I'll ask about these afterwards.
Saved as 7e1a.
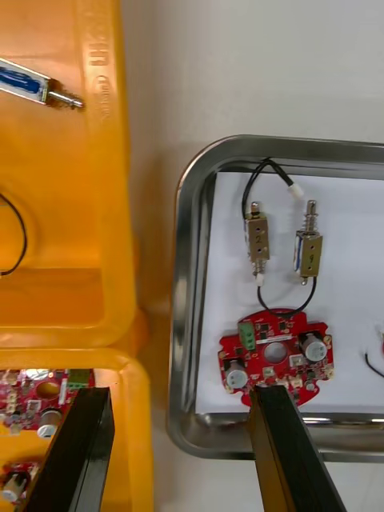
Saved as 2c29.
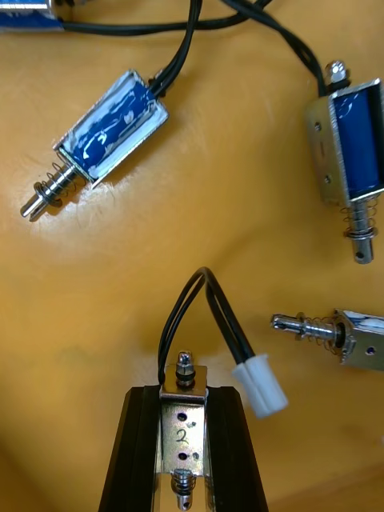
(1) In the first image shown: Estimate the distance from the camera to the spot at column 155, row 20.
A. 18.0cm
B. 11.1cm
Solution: A. 18.0cm
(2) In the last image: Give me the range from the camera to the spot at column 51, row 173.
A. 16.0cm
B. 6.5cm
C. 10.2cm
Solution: C. 10.2cm
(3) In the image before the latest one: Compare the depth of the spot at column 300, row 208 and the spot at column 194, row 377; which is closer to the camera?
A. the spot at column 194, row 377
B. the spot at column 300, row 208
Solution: B. the spot at column 300, row 208
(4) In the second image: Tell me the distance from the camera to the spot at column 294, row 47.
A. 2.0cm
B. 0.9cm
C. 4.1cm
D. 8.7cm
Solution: D. 8.7cm
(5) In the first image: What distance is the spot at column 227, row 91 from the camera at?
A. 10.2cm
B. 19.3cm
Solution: B. 19.3cm
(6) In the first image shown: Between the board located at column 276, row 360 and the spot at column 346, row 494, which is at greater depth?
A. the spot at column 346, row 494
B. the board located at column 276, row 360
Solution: A. the spot at column 346, row 494
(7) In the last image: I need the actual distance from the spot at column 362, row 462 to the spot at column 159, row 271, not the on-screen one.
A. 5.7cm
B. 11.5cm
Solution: B. 11.5cm
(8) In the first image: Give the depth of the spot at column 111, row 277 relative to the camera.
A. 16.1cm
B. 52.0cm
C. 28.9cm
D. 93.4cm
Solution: A. 16.1cm
